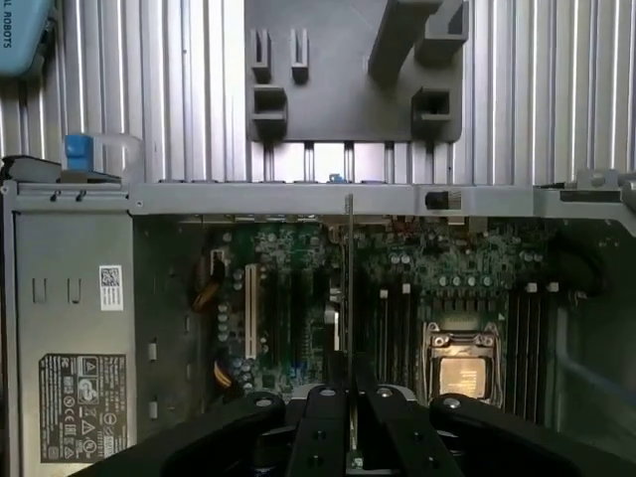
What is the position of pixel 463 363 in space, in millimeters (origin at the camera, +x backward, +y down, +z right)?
(-365, 113, 137)

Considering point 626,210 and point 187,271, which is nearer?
point 626,210

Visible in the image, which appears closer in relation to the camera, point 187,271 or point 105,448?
point 105,448

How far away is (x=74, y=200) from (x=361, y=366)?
0.182 meters

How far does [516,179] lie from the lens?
1.259ft

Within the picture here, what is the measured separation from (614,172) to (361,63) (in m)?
0.235

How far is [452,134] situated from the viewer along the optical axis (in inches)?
14.89

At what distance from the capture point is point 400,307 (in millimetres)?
362

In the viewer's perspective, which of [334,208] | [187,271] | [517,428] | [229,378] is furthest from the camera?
[229,378]

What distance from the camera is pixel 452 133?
37.8 centimetres

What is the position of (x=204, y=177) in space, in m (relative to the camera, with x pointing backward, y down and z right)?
(-0.381, -0.064, -0.110)

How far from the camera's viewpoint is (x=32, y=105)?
0.376 meters

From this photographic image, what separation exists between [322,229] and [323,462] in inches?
11.67

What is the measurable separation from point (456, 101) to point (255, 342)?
0.295m

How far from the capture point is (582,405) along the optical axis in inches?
13.18

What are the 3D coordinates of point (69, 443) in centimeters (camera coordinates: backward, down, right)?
(-22.3, 11.6, -14.3)

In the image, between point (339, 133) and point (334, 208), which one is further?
point (339, 133)

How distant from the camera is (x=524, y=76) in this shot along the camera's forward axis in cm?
38.0

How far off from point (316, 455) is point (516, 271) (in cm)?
34.6

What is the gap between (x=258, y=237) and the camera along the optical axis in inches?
14.39

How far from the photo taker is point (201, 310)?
1.017ft

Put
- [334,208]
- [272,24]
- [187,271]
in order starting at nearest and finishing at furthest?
[334,208]
[187,271]
[272,24]

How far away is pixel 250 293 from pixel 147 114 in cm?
20.1
